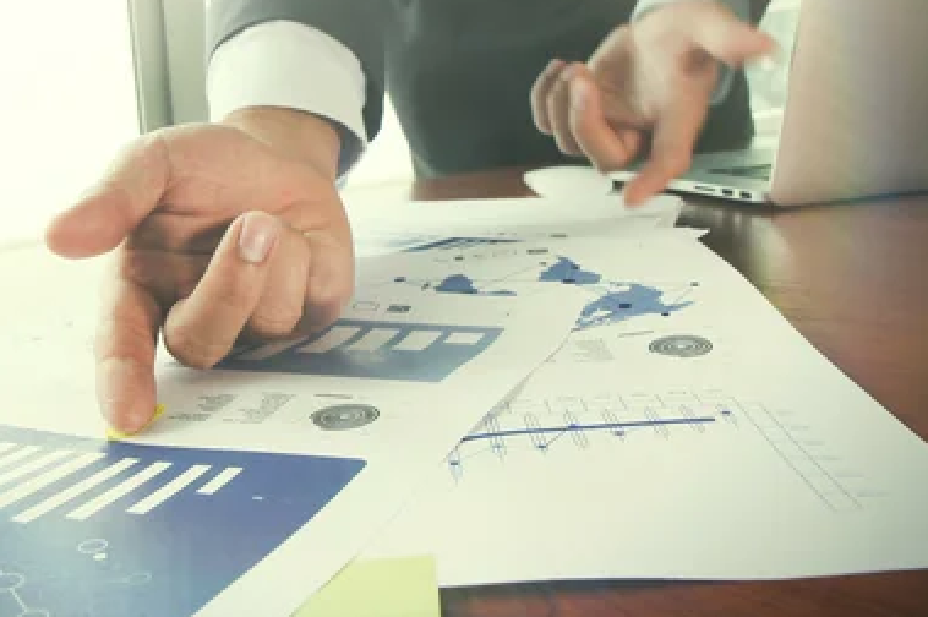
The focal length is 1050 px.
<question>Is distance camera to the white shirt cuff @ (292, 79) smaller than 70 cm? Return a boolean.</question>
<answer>True</answer>
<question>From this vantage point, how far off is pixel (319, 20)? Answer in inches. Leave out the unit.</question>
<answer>22</answer>
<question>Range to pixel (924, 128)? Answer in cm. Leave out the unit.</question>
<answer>56</answer>
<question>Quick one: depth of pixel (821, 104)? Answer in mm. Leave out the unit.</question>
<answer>522</answer>
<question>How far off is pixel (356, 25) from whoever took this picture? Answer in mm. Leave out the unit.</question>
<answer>584</answer>
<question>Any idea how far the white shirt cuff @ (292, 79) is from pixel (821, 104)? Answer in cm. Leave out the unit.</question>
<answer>26</answer>
